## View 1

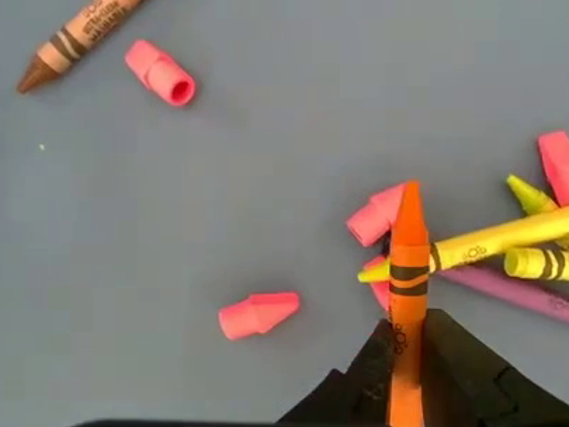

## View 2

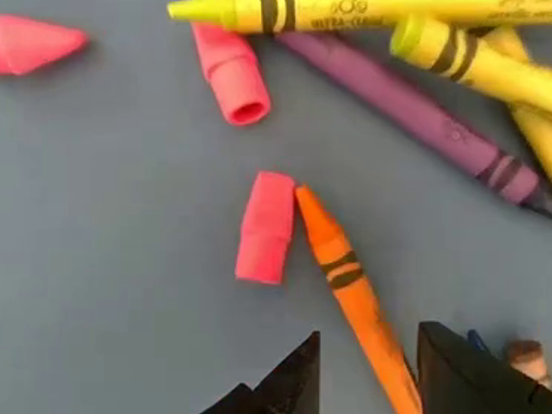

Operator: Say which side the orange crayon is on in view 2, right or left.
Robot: Right.
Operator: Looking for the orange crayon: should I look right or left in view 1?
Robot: Left.
